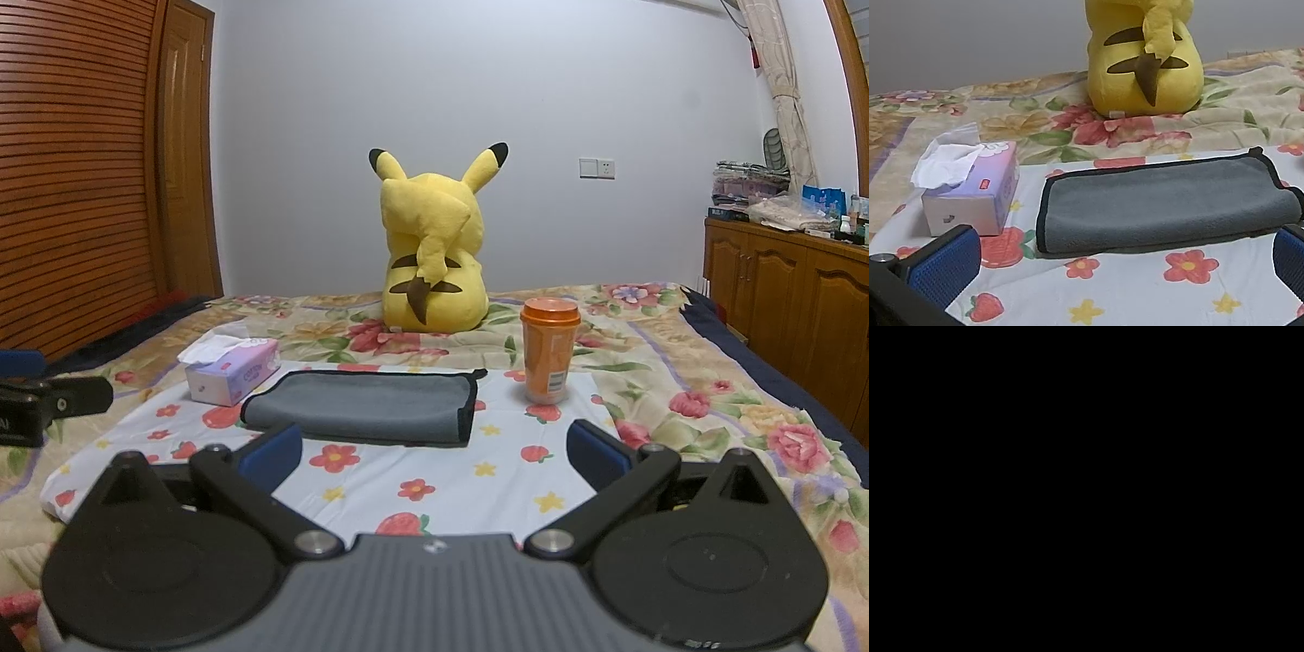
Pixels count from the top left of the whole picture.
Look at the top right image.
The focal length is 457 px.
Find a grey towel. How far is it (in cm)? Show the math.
Location: (1166, 202)
Opposite edges: (1036, 221), (1296, 188)
Span in the image = √((1296 - 1036)² + (221 - 188)²) = 262 px
True span ≈ 29.5 cm
Distance from the camera = focal length · true span / span in the image = 457 · 29.5 / 262 = 51.5 cm
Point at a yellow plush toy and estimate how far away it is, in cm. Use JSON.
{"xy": [1141, 31], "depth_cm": 83.4}
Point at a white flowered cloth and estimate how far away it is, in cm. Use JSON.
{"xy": [1188, 288], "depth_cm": 40.3}
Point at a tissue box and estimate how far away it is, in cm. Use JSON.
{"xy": [971, 190], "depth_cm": 48.4}
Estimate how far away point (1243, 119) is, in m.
0.836
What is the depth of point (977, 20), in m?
1.772
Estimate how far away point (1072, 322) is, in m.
0.369
